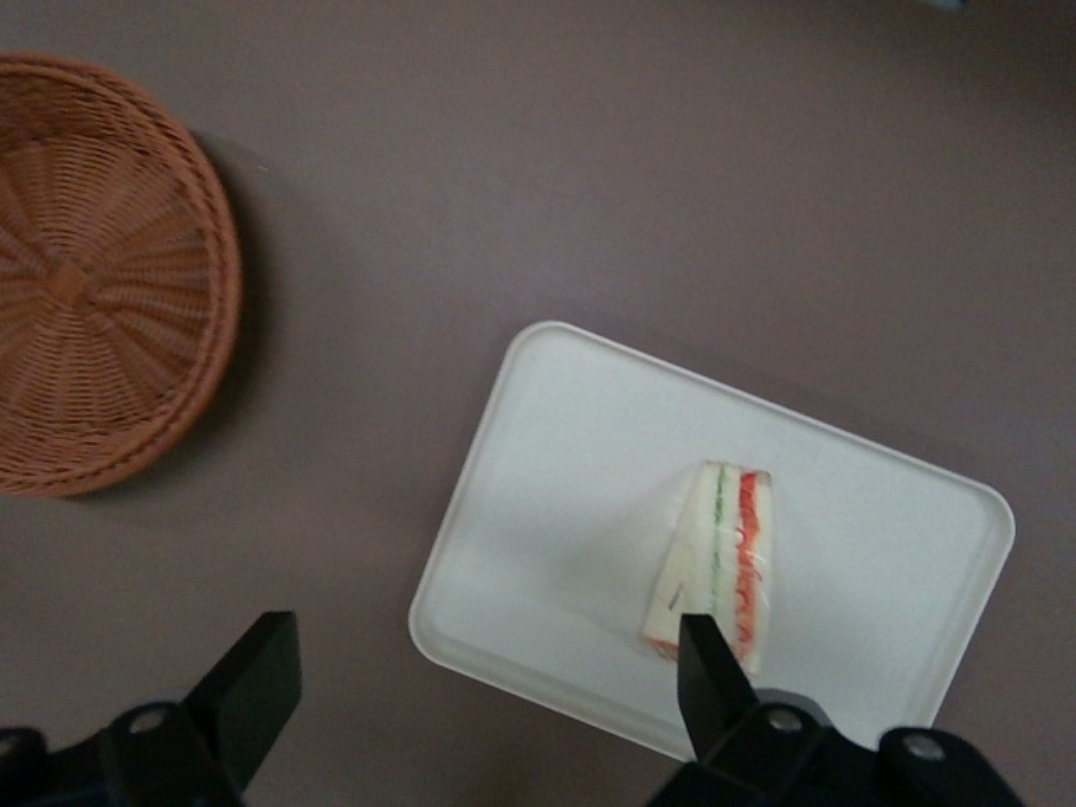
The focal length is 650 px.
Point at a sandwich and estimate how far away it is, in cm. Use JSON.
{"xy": [727, 564], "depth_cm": 46.3}
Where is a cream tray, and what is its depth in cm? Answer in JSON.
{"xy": [557, 454], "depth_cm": 47.2}
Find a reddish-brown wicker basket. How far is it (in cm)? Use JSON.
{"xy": [93, 271], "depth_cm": 47.1}
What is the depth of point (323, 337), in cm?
47.8
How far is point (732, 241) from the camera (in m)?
0.46
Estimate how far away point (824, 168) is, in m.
0.45
